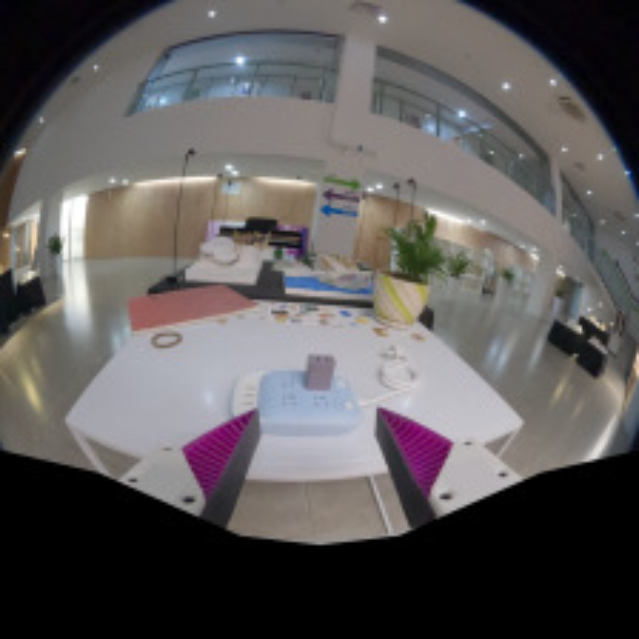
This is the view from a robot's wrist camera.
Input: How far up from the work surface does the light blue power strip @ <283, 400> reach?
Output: Around 3.8 cm
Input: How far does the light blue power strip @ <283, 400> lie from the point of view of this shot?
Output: Around 32.0 cm
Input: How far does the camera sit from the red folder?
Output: Around 68.1 cm
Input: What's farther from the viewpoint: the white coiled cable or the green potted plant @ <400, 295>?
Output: The green potted plant
